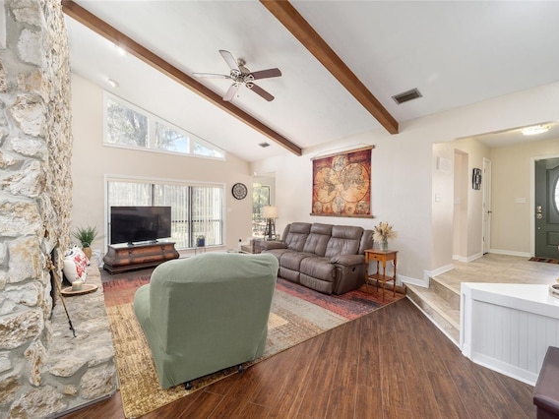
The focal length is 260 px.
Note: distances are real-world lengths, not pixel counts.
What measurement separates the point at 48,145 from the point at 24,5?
2.88ft

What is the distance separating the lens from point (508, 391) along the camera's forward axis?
1842 millimetres

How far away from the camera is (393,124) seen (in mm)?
4162

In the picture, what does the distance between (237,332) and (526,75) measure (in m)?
3.91

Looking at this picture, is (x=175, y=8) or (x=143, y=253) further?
(x=143, y=253)

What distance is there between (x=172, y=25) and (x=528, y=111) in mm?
4546

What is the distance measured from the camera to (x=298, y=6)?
2.69m

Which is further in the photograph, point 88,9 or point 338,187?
point 338,187

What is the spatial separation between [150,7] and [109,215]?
4193 mm

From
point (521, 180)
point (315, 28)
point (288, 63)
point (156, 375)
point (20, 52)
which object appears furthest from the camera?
point (521, 180)

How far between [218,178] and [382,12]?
5.75 m

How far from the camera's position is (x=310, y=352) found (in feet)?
8.04

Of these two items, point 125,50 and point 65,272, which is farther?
point 125,50

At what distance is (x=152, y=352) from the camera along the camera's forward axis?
2282mm

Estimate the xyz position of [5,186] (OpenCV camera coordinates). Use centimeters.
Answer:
(-163, -14, 165)

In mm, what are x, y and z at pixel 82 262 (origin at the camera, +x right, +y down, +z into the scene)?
(-2467, 661, 3415)

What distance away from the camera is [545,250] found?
485cm

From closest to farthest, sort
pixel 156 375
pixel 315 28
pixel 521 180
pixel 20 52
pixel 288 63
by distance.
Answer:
pixel 20 52 → pixel 156 375 → pixel 315 28 → pixel 288 63 → pixel 521 180

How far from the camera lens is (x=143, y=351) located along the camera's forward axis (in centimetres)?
247

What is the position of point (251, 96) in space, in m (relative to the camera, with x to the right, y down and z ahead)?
(-0.48, -2.01, 4.67)

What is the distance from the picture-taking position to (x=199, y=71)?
4.43 metres

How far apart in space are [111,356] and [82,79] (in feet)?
19.6

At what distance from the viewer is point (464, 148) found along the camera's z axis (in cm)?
466
